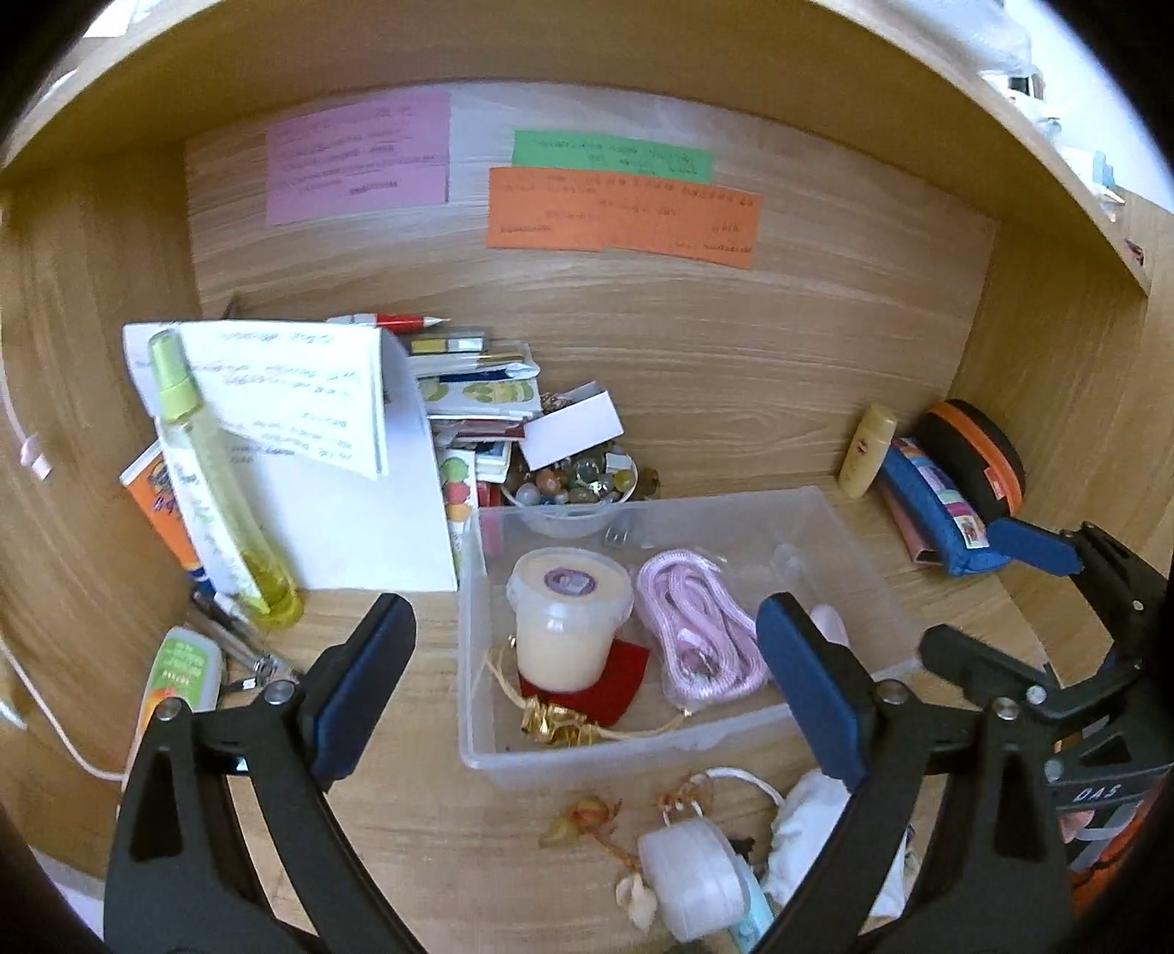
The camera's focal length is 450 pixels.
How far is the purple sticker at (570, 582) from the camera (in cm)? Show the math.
Actual size ≈ 2.8 cm
Edge pixels: (544, 577), (595, 588)
Size in the image = √((595 - 544)² + (588 - 577)²) = 52 px
Depth = focal length · actual size / size in the image = 450 · 2.8 / 52 = 24.2 cm
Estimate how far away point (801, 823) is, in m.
0.15
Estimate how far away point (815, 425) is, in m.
0.43
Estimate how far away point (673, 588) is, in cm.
29.7
